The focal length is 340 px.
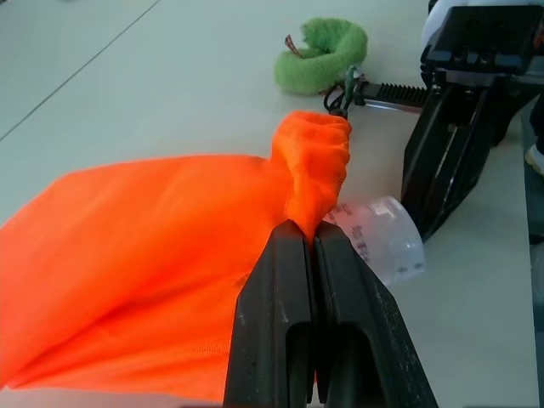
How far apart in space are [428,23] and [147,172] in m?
0.156

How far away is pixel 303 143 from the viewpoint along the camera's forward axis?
4.68 inches

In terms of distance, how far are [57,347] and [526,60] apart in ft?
0.716

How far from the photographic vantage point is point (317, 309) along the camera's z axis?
0.067m

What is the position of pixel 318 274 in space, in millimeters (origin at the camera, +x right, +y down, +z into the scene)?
(10, 15, 72)

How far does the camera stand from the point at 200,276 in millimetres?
119

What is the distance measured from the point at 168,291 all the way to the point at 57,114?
0.265 meters

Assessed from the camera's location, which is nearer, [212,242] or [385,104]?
[212,242]

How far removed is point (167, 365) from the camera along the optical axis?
0.118 metres

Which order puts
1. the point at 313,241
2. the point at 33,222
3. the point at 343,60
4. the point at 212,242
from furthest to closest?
1. the point at 343,60
2. the point at 33,222
3. the point at 212,242
4. the point at 313,241

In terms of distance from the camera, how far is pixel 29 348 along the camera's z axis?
13.3cm

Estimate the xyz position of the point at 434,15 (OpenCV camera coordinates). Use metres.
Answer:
(0.079, -0.092, 0.161)

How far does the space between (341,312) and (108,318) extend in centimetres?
10.6

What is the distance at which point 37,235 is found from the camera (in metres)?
0.161

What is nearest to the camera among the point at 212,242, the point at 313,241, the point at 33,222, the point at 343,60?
the point at 313,241

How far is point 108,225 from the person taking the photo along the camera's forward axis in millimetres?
145

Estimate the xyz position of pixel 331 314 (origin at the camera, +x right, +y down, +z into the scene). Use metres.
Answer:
(0.011, 0.020, 0.062)

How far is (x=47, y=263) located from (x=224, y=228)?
8.8 cm

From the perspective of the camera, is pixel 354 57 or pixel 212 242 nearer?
pixel 212 242

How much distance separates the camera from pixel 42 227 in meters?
0.164

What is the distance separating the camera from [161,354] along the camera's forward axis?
11.9 cm

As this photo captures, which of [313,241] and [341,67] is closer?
[313,241]

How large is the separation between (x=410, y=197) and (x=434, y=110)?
0.042m
